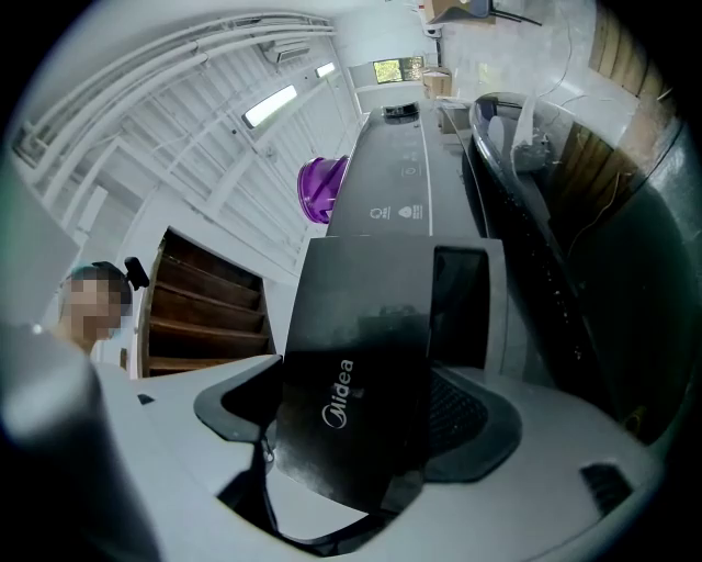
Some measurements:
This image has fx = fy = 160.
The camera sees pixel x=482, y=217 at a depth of 109 mm.
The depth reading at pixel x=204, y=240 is 1131 mm.
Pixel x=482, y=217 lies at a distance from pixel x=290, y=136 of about 3190 mm.
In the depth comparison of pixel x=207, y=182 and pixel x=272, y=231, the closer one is pixel x=207, y=182.
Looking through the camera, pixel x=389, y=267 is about 102 mm away.
